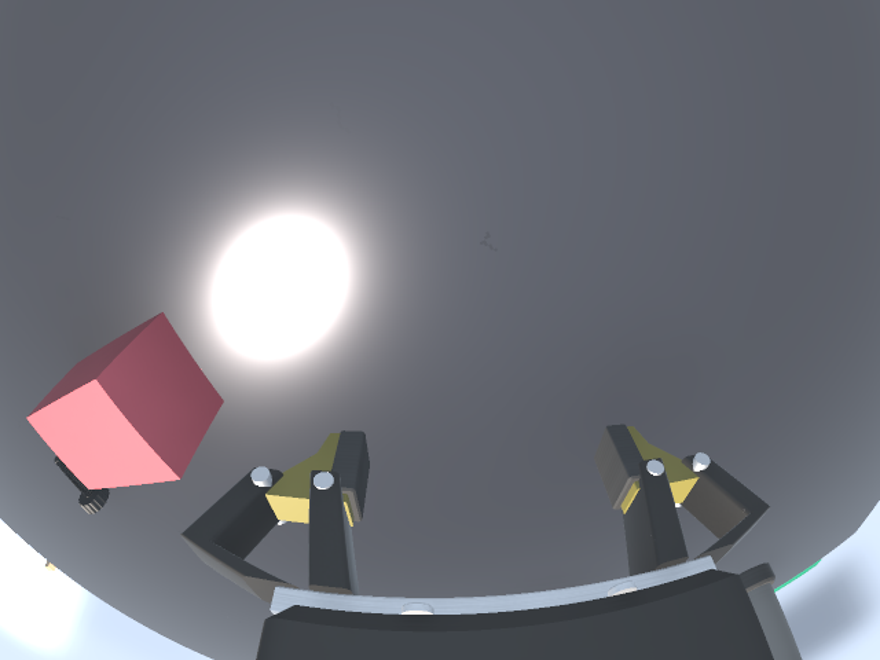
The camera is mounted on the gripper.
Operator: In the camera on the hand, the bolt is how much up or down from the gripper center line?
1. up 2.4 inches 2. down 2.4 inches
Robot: 2
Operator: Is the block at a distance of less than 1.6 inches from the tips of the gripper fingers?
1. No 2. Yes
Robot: 1
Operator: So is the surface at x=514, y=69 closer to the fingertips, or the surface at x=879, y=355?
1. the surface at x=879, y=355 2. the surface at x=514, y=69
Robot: 2
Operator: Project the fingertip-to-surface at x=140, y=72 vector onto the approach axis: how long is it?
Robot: 0.6 inches.
